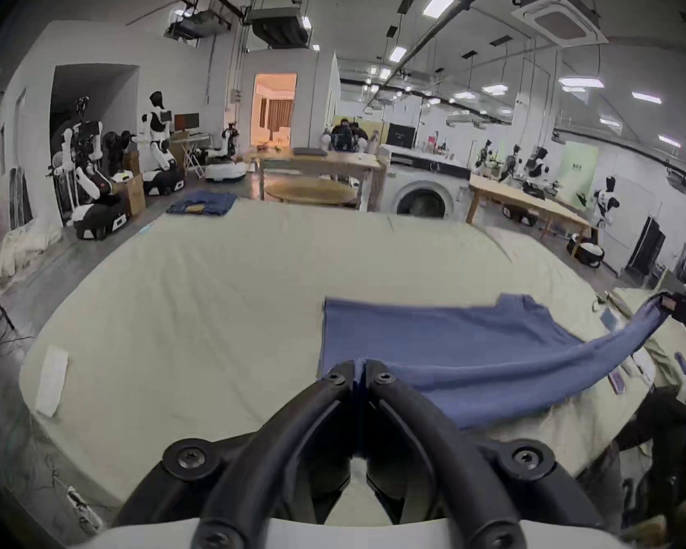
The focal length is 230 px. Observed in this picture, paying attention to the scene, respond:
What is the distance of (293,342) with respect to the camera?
1.342 feet

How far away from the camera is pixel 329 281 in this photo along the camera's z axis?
0.572m

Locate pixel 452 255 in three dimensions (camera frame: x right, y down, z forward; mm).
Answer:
(387, -65, 771)

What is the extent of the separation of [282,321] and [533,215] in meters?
4.773

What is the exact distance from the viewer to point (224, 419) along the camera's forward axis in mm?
270

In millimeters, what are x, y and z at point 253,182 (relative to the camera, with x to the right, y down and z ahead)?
(-1460, -1464, 3403)

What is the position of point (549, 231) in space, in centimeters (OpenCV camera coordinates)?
(409.0, -80.0, 337.9)

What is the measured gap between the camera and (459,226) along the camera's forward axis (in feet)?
3.428

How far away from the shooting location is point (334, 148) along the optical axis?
2460mm

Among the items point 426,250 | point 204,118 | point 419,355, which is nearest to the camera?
point 419,355

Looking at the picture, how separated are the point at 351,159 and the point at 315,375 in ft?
4.716

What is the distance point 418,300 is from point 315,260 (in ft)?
0.966

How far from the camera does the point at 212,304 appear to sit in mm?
448

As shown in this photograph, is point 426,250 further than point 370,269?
Yes

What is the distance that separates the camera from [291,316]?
46.2 centimetres

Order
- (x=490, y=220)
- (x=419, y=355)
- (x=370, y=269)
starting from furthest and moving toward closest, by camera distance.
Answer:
(x=490, y=220), (x=370, y=269), (x=419, y=355)

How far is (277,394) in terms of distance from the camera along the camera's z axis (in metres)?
0.321

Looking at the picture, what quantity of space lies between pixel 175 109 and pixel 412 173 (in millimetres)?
5245

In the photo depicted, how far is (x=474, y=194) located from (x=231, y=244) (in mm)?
1570

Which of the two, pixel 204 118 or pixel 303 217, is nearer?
pixel 303 217

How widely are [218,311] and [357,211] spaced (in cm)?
77.7

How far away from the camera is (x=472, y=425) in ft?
0.797
